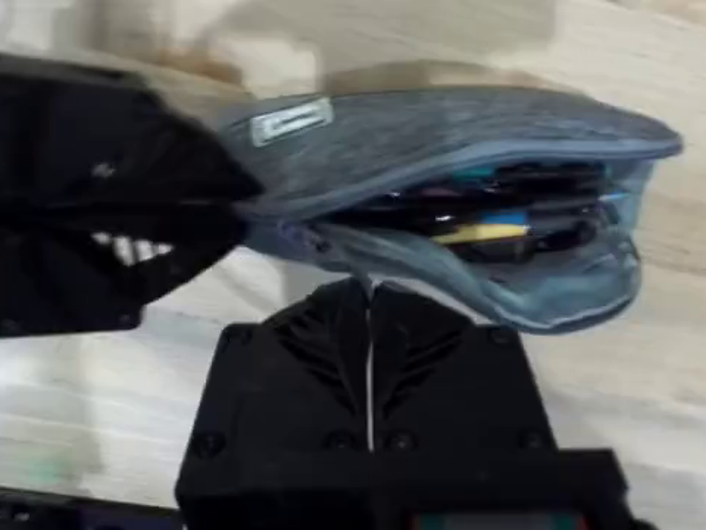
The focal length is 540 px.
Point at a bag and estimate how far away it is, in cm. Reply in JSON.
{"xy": [344, 149], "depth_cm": 22.8}
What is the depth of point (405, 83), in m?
0.291
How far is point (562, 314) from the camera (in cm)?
25.5
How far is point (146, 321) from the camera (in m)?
0.327
